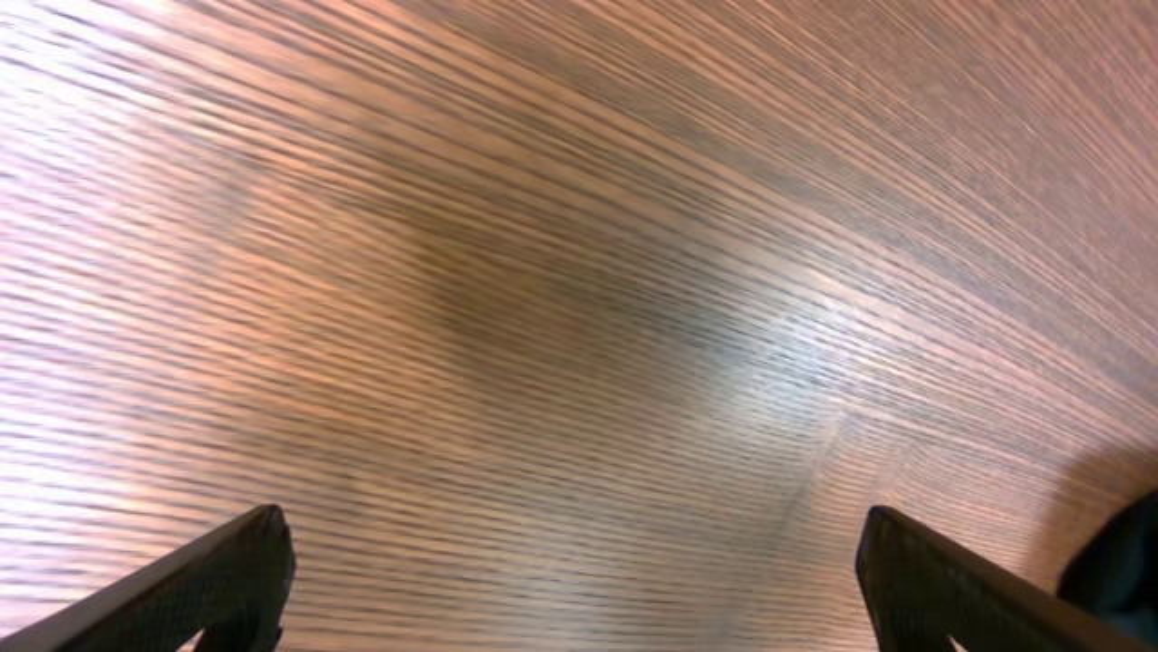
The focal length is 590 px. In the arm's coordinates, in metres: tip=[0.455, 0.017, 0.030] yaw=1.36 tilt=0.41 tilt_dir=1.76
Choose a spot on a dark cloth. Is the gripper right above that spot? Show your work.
Dark cloth: pixel (1108, 585)
Spot straight below the gripper: (506, 426)
Error right in the picture ≈ 0.287 m
Error up in the picture ≈ -0.136 m
Picture right, in the arm's axes = (cos(yaw), sin(yaw)) = (cos(1.36), sin(1.36)) = (0.209, 0.978)
Picture up, in the arm's axes = (-sin(yaw), cos(yaw)) = (-0.978, 0.209)
Move = error right × picture right + error up × picture up = 0.287 × (0.209, 0.978) + (-0.136) × (-0.978, 0.209) = (0.193, 0.252) m
Target = tip + move = (0.455, 0.017) + (0.193, 0.252) = (0.648, 0.269) m
Length of the move = √(0.193² + 0.252²) = 0.317 m
Lined up (within 0.02 m)? 0.317 ≥ 0.02, so no
